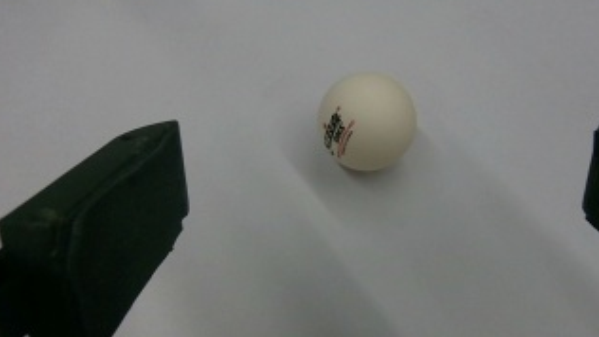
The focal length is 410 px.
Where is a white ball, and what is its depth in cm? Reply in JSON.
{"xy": [366, 116], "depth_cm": 15.0}
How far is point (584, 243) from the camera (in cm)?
17.3
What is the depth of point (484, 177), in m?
0.184
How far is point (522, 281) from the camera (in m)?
0.160
